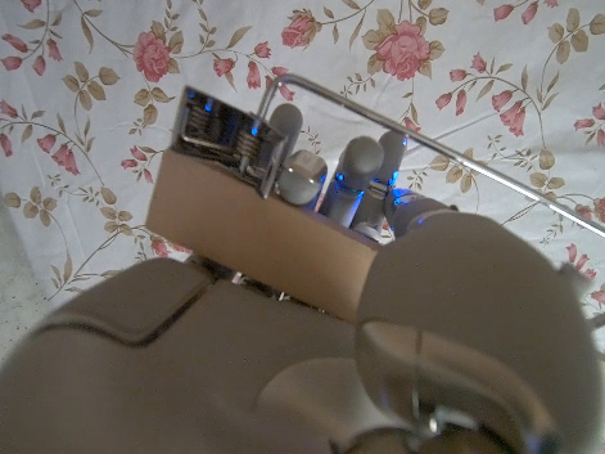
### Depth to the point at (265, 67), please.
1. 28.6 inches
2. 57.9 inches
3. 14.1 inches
3

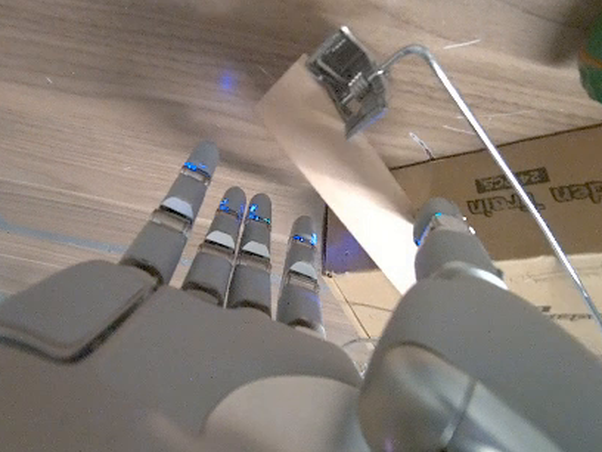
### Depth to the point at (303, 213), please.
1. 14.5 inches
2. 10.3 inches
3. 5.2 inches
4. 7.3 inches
2

